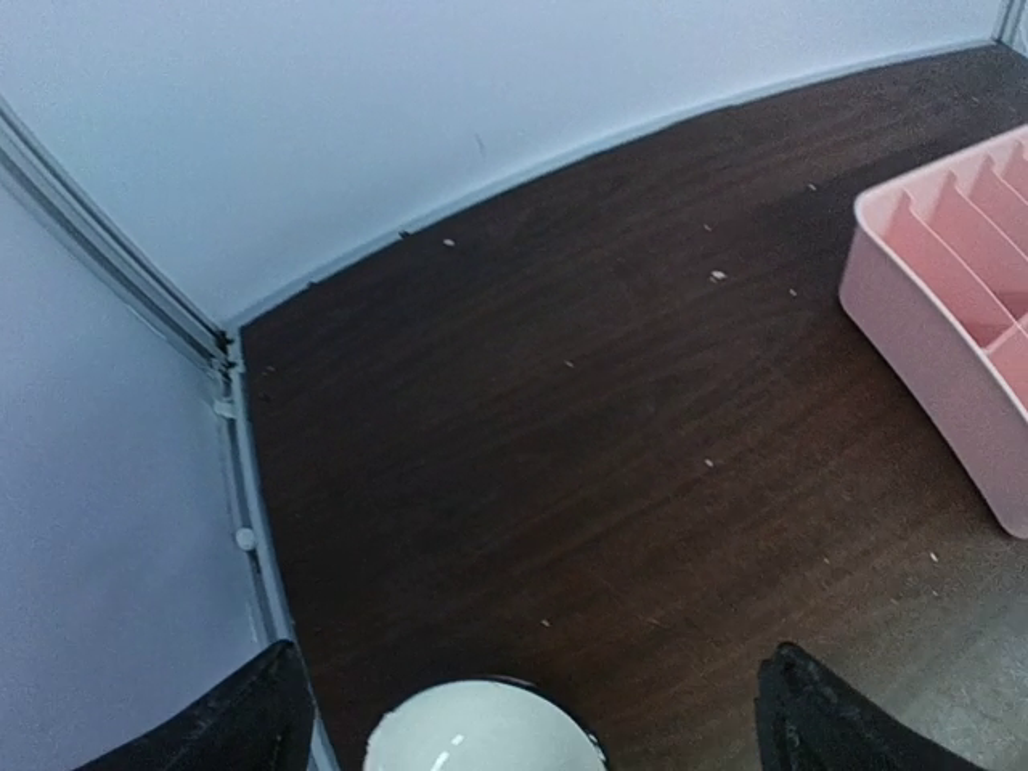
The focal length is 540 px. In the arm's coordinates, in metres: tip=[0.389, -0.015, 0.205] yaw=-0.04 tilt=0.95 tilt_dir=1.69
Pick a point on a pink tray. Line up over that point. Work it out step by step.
Pink tray: pixel (937, 269)
Where the gripper would land: (608, 679)
Gap right in the image ~ 0.245 m
Gap up in the image ~ 0.223 m
Image right, in the arm's axes = (cos(yaw), sin(yaw)) = (cos(-0.04), sin(-0.04)) = (0.999, -0.040)
Image up, in the arm's axes = (-sin(yaw), cos(yaw)) = (0.040, 0.999)
Move = gap right * image right + gap up * image up = 0.245 * (0.999, -0.040) + 0.223 * (0.040, 0.999) = (0.254, 0.213) m
Goal = tip + move = (0.389, -0.015) + (0.254, 0.213) = (0.643, 0.198) m
Length of the move = sqrt(0.254**2 + 0.213**2) = 0.331 m
Lined up before the move (within 0.02 m)? 0.331 >= 0.02, so no
